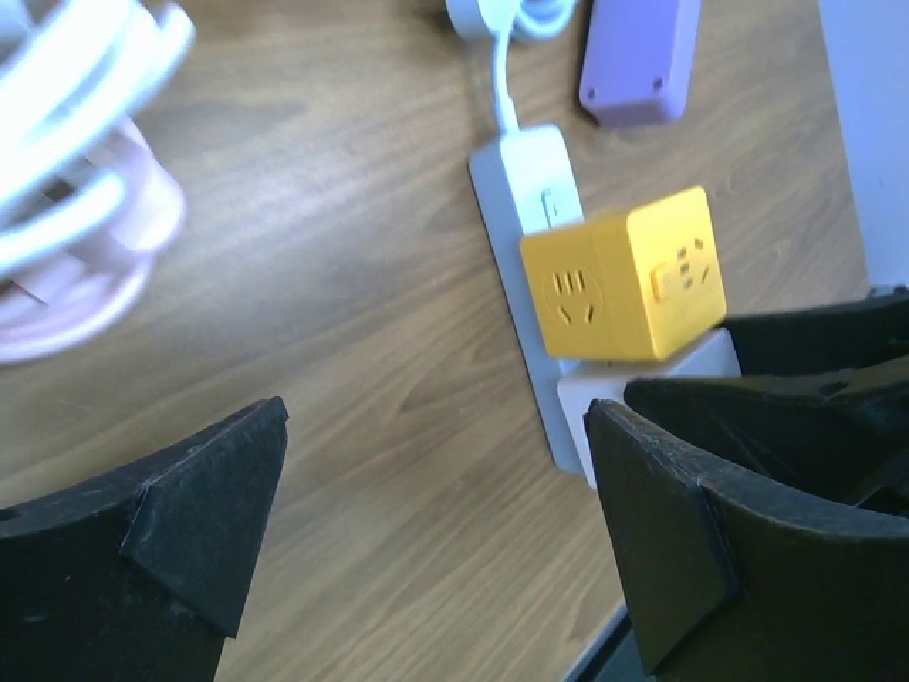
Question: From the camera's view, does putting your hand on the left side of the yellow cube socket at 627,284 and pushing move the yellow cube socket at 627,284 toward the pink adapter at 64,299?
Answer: No.

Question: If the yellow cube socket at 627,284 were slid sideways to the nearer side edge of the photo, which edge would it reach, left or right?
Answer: Right.

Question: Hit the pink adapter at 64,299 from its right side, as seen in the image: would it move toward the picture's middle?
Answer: No.

